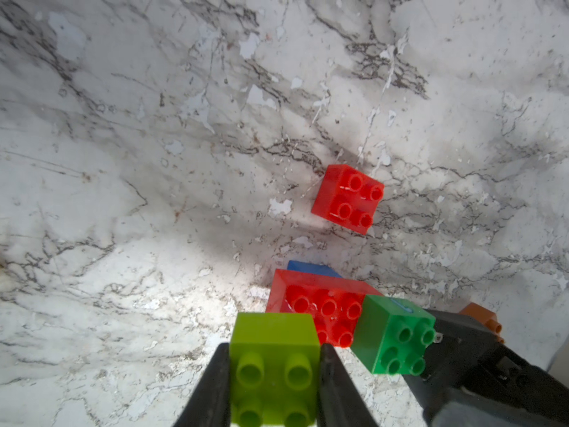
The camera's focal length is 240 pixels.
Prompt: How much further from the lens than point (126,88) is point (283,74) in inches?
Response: About 1.0 in.

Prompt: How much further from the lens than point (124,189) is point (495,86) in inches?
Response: About 3.2 in.

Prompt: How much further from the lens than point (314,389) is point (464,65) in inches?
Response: About 4.3 in.

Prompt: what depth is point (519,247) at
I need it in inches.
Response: About 9.9 in from the camera.

